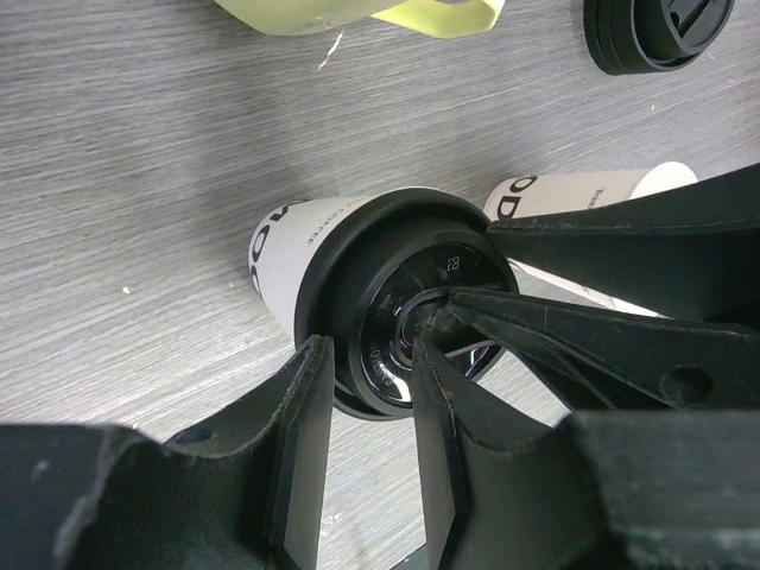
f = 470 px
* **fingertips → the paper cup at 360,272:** 24 millimetres.
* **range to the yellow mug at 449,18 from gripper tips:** 145 millimetres.
